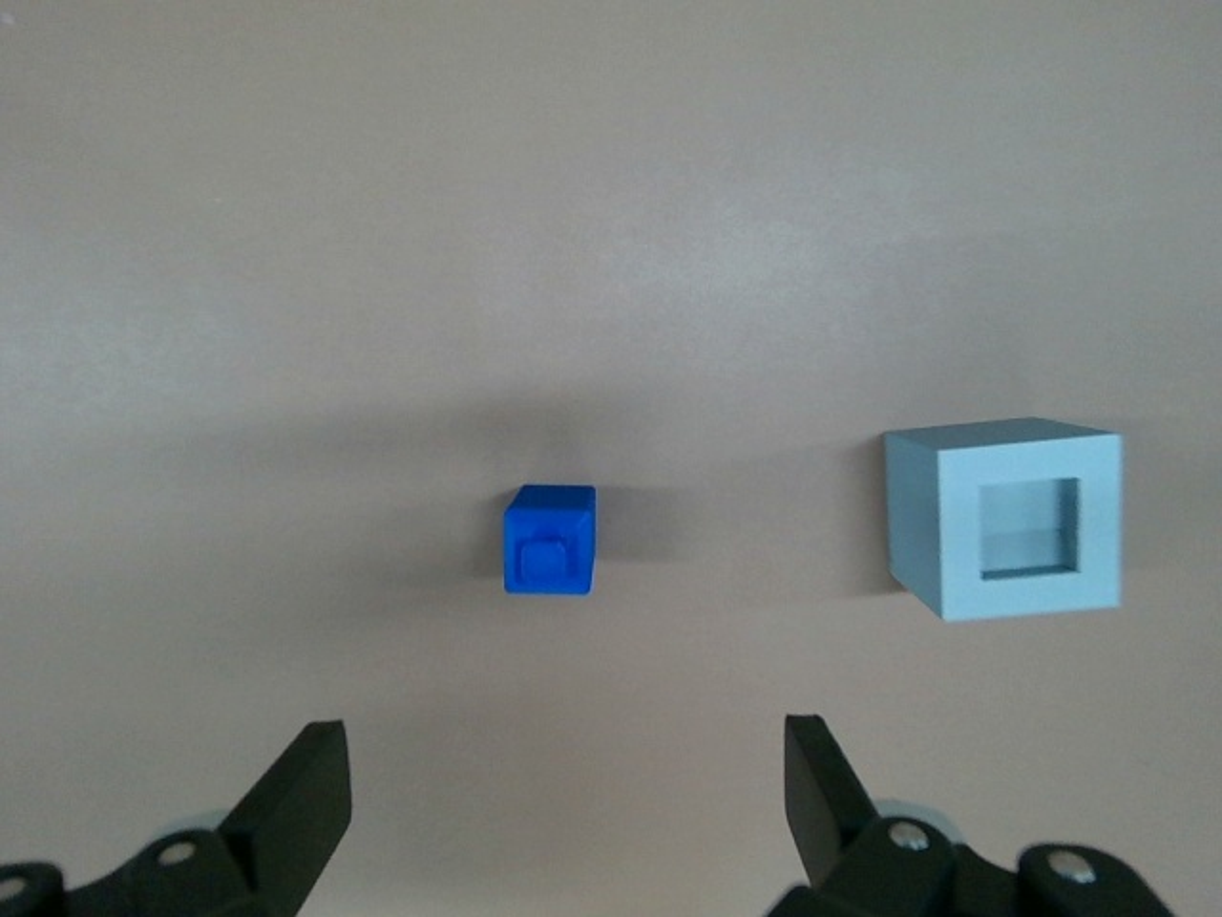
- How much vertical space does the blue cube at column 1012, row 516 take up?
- 8.0 centimeters
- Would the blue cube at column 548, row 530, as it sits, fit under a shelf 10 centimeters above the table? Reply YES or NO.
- YES
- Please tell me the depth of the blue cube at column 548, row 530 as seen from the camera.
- 37.9 centimeters
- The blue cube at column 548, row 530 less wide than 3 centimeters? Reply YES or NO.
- NO
